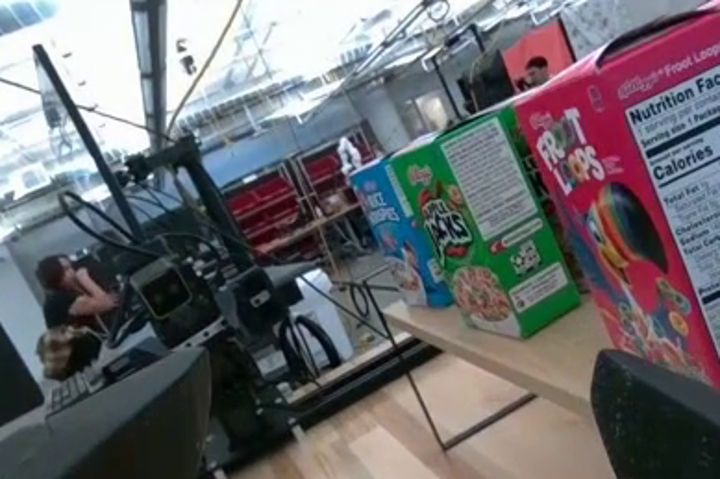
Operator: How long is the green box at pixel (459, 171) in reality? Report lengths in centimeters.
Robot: 11.8
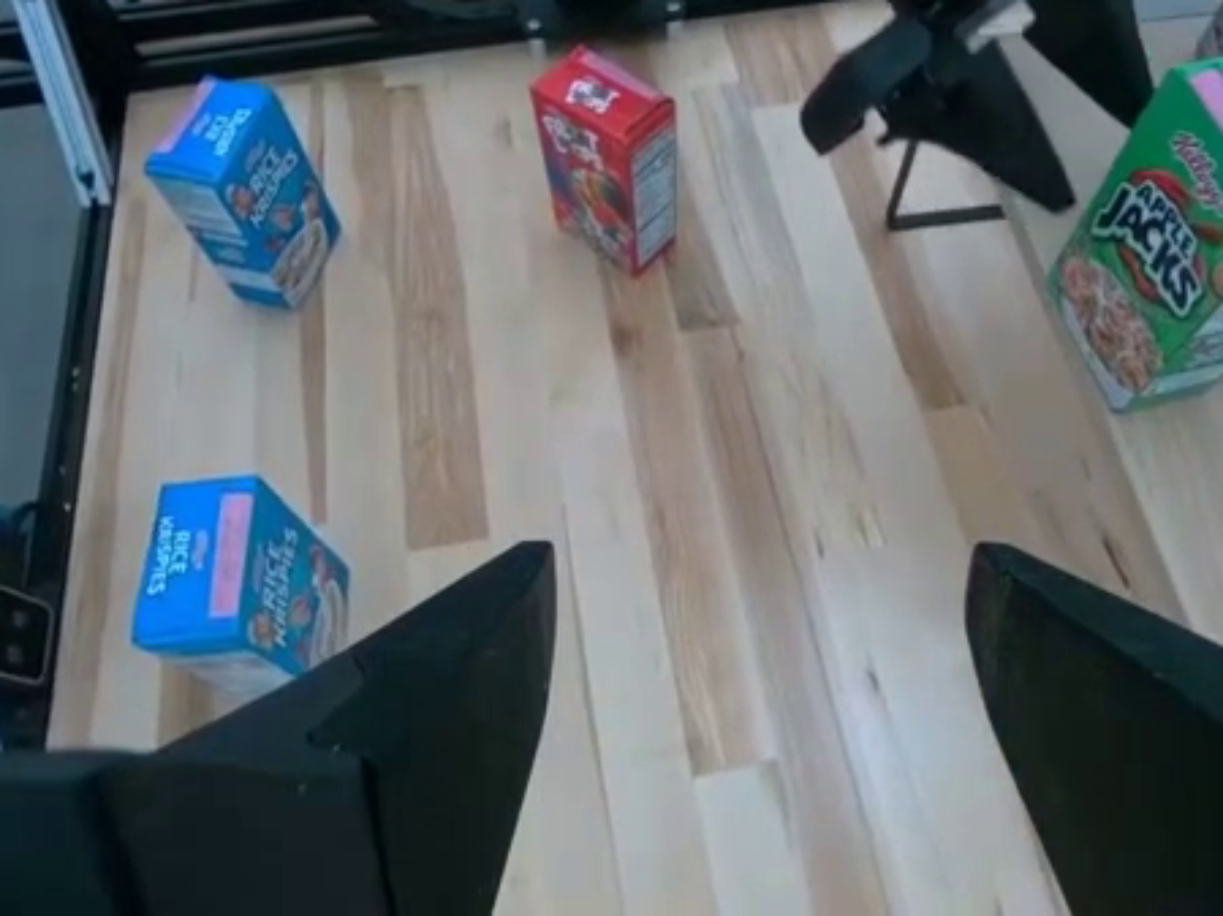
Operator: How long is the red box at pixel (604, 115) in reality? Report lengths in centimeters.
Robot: 13.5
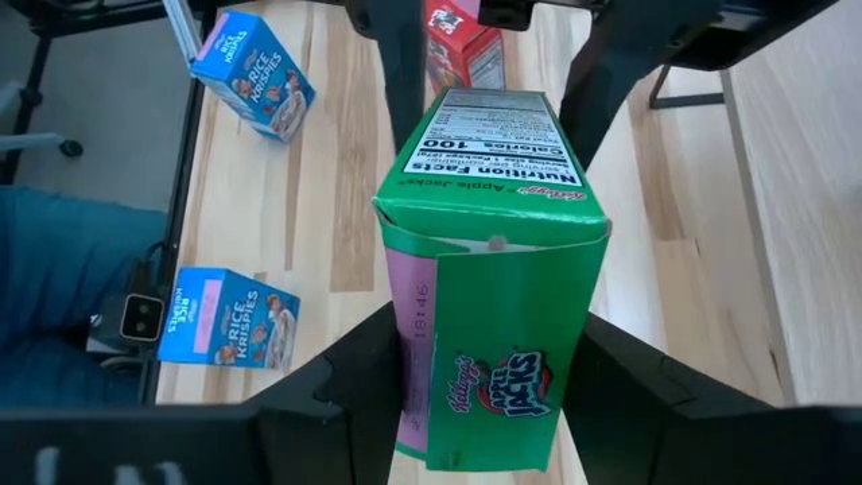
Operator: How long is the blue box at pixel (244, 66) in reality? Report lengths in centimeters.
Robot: 12.4
